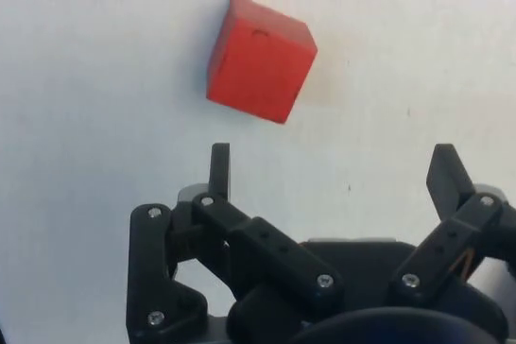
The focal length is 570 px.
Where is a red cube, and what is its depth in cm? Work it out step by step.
Location: (265, 49)
Endpoints: (216, 45), (306, 77)
Apparent span = sqrt((306 - 216)^2 + (77 - 45)^2) = 96 px
Physical span: about 5.8 cm
Distance from the camera = focal length * physical span / apparent span = 570 * 5.8 / 96 = 34.4 cm
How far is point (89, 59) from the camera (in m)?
0.368
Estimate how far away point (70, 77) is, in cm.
37.4
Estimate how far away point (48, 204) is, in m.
0.429
